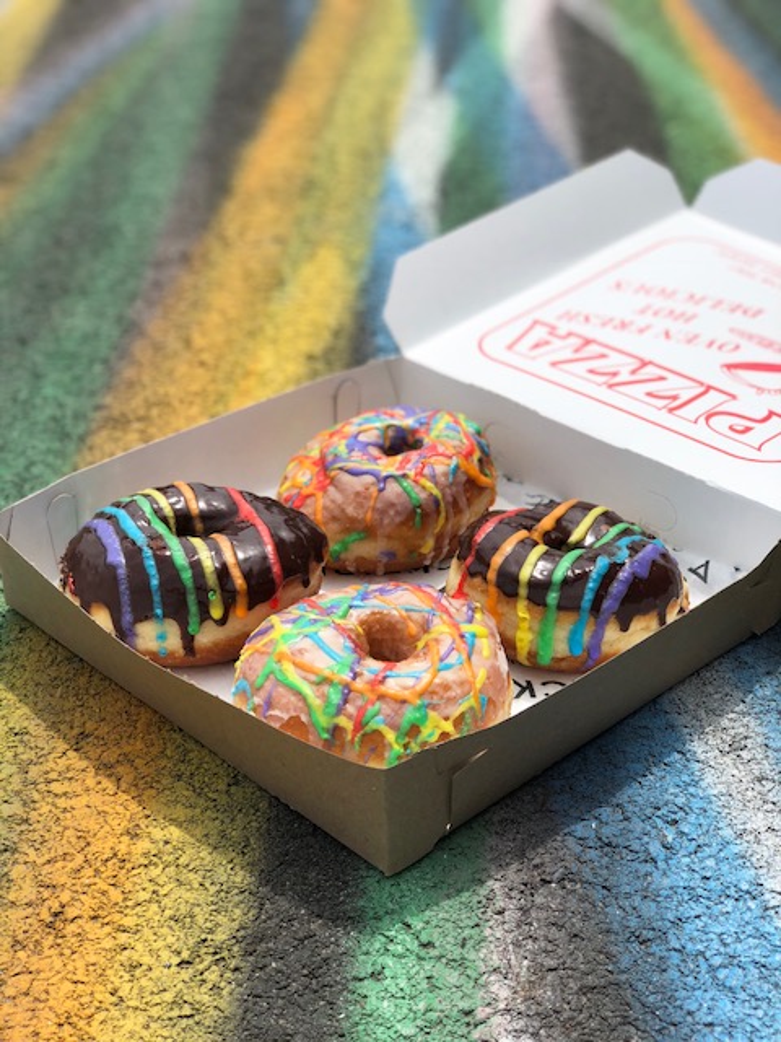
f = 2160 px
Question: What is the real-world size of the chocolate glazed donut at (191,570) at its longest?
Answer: 9.4 cm

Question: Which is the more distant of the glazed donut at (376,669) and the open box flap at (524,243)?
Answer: the open box flap

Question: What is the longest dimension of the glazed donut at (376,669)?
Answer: 9.0 cm

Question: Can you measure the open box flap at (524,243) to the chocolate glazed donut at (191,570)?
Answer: 27.3 cm

